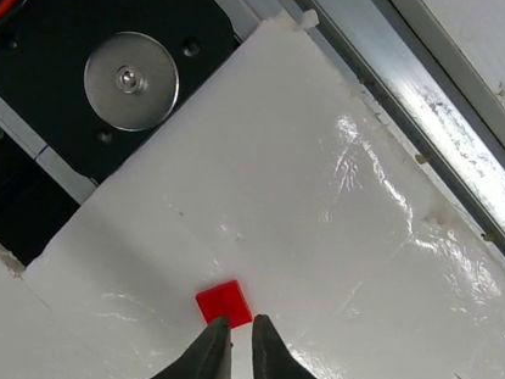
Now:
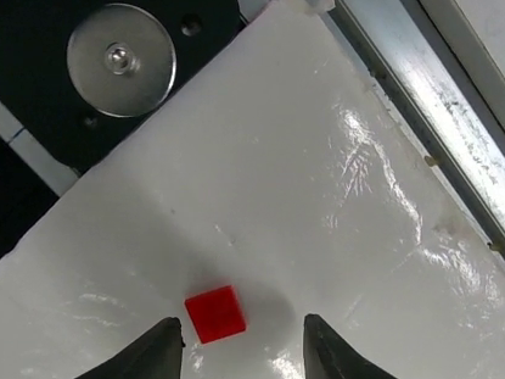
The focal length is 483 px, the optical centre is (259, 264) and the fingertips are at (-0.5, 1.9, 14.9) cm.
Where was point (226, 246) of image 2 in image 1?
[231, 244]
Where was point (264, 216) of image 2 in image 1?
[264, 214]
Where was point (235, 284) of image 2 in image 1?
[240, 278]
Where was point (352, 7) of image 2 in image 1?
[338, 22]
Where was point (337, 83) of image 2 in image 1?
[325, 91]
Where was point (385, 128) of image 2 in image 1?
[372, 129]
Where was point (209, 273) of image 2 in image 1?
[217, 269]
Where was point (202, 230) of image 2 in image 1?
[209, 230]
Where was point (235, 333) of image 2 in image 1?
[242, 323]
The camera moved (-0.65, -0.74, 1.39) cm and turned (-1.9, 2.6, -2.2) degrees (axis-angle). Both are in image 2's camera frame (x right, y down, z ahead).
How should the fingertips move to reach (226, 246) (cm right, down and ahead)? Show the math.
In image 1: (231, 244)
Lens distortion: small
With the camera's turn undone = (231, 244) rotated by (1.9, -2.6, 2.2) degrees = (210, 226)
Disparity in y = 226 − 246 = -20 px
Pixels from centre = 226 − 264 = -38 px
Depth = (focal length × move down − pixels from centre × move ahead) / disparity = (483 × (-0.74) − (-38) × 1.39) / (-20) = (-357.42 − (-52.82)) / (-20) = -304.6 / (-20) = 15.2 cm
Right of the camera = (x − centre x) × depth / focal length = (226 − 259) × 15.2 / 483 = -1.0 cm
Down from the camera = (y − centre y) × depth / focal length = (246 − 264) × 15.2 / 483 = -0.6 cm
From the fingertips = (right, down, depth) − fingertips = (-1.0, -0.6, 15.2) − (-0.5, 1.9, 14.9) = (-0.5, -2.5, 0.3) cm
If I closed now, would that point be between the fingertips? no
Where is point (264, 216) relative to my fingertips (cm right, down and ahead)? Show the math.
In image 1: (264, 214)
Lens distortion: small
With the camera's turn undone = (264, 214) rotated by (1.9, -2.6, 2.2) degrees = (244, 198)
Disparity in x = 244 − 264 = -20 px
Pixels from centre = 244 − 259 = -15 px
Depth = (focal length × move right − pixels from centre × move ahead) / disparity = (483 × (-0.65) − (-15) × 1.39) / (-20) = (-313.95 − (-20.85)) / (-20) = -293.1 / (-20) = 14.7 cm
Right of the camera = (x − centre x) × depth / focal length = (264 − 259) × 14.7 / 483 = 0.2 cm
Down from the camera = (y − centre y) × depth / focal length = (216 − 264) × 14.7 / 483 = -1.5 cm
From the fingertips = (right, down, depth) − fingertips = (0.2, -1.5, 14.7) − (-0.5, 1.9, 14.9) = (0.7, -3.4, -0.2) cm
If I closed now, would that point be between the fingertips? no
